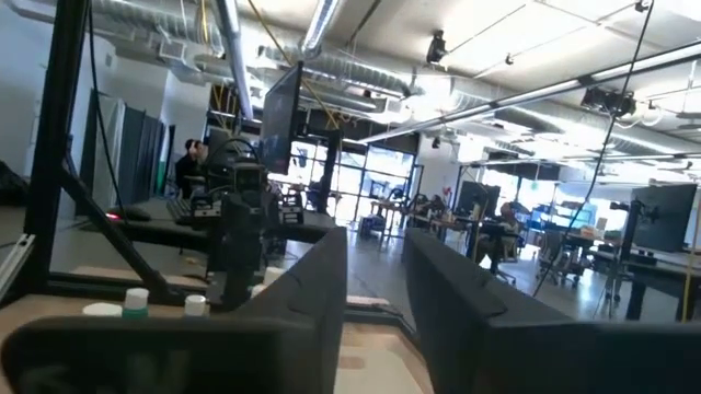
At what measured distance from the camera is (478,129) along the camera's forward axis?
5.349 meters

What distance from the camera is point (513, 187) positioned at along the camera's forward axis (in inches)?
209.23

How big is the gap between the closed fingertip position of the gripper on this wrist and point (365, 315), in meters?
0.737

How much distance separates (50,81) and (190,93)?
494.9 centimetres

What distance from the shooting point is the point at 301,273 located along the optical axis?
73 mm

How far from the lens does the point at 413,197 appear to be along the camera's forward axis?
5412 millimetres

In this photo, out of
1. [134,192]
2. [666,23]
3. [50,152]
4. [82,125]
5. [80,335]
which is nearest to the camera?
[80,335]

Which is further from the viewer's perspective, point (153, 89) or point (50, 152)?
point (153, 89)

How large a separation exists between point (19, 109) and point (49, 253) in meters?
5.051

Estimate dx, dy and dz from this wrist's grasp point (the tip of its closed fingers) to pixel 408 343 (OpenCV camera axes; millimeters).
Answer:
(115, 282, 626)

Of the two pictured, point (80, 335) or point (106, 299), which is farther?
point (106, 299)

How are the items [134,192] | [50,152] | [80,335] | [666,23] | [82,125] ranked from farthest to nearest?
[134,192], [82,125], [666,23], [50,152], [80,335]

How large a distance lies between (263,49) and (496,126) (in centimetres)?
350.3

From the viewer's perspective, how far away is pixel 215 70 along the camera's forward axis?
4775 mm

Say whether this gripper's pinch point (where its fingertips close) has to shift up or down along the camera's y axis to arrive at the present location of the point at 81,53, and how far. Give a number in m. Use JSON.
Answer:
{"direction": "up", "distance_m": 0.280}

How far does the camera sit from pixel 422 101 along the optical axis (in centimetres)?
508.7

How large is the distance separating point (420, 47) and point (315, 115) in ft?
5.150

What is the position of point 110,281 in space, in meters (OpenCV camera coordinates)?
(-0.473, 0.166, 0.702)

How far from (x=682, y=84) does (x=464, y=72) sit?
2.541 meters

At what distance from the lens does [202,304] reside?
0.502 meters

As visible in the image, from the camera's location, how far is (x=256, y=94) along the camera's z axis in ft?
16.521

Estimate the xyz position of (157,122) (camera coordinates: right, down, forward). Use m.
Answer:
(-2.695, -1.088, 5.003)

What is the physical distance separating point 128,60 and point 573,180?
664.4 centimetres

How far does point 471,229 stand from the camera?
4525 mm

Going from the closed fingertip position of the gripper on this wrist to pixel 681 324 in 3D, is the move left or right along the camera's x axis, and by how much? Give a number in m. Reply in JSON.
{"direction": "right", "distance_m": 0.023}

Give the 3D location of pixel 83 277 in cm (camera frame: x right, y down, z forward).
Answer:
(-52.6, 15.7, 70.2)

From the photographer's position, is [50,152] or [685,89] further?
[685,89]
